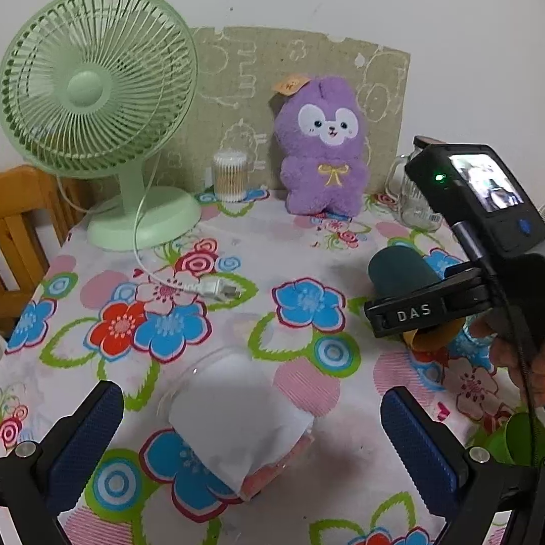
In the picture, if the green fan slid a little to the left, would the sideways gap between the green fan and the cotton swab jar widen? Yes
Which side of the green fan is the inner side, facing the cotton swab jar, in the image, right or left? Right
